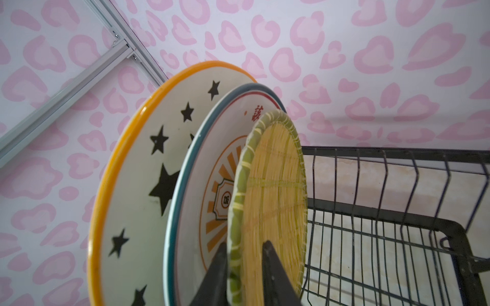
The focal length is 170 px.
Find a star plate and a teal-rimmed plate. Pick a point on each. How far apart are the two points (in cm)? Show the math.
Star plate: pixel (138, 185), depth ≈ 7.9 cm
Teal-rimmed plate: pixel (212, 164), depth ≈ 10.5 cm
Offset across the image ≈ 3.0 cm
Depth offset = 10.5 - 7.9 = 2.6 cm
Total distance = sqrt(offset across the image^2 + depth offset^2) = sqrt(3.0^2 + 2.6^2) = 4.0 cm
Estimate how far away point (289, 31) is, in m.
0.32
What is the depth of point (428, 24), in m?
0.24
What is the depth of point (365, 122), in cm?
39.7
